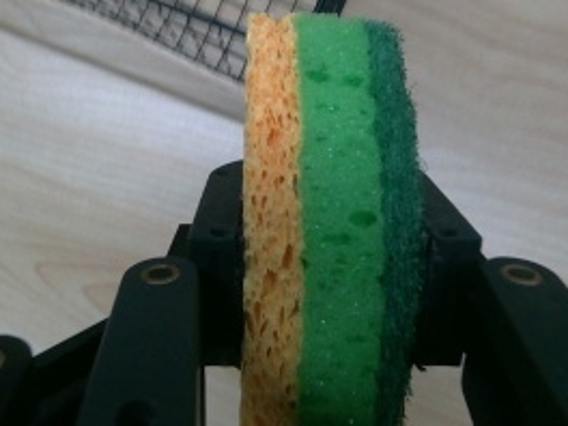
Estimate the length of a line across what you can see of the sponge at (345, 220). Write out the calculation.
True size ≈ 2.7 cm
Opposite edges: (243, 220), (420, 221)
Size in the image = sqrt((420 - 243)^2 + (221 - 220)^2) = 177 px
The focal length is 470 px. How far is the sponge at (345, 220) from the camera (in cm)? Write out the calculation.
Distance = focal length * true size / size in the image = 470 * 2.7 / 177 = 7.2 cm
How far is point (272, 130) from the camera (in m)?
0.072
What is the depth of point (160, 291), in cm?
6.7
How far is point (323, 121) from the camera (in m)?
0.070
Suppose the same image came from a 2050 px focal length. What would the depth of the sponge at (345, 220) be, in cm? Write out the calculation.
Distance = focal length * true size / size in the image = 2050 * 2.7 / 177 = 31.3 cm
